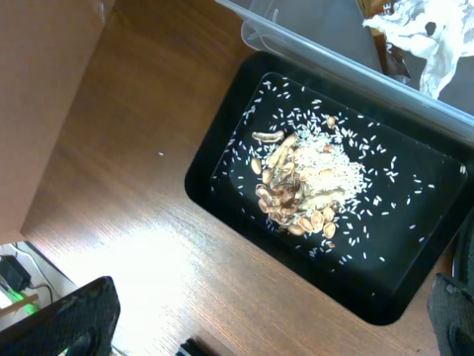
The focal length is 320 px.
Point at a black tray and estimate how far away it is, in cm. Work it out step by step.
Pixel: (372, 283)
Edges: (222, 106), (442, 250)
Apparent size = sqrt((442 - 222)**2 + (250 - 106)**2) = 263 px
Physical size ~ 28.0 cm
Distance from the camera = focal length * physical size / apparent size = 320 * 28.0 / 263 = 34.1 cm
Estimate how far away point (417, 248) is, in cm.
32.8
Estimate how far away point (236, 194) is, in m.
0.397
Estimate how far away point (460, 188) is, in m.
0.316
